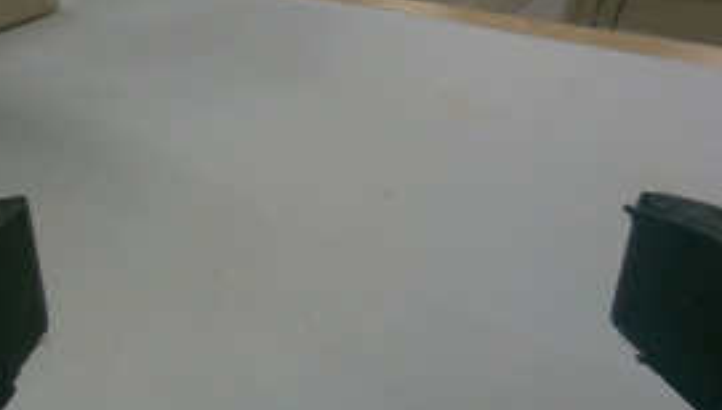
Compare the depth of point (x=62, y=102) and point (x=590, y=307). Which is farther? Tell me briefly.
Probably point (x=62, y=102).
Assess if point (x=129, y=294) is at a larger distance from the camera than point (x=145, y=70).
No.
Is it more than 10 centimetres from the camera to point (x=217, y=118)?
Yes.
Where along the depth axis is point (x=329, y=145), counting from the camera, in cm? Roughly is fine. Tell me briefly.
About 30 centimetres.
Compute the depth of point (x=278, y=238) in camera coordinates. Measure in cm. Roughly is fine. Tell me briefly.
Roughly 24 centimetres from the viewpoint.
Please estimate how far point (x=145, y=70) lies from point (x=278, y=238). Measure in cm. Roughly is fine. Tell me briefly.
Roughly 21 centimetres.
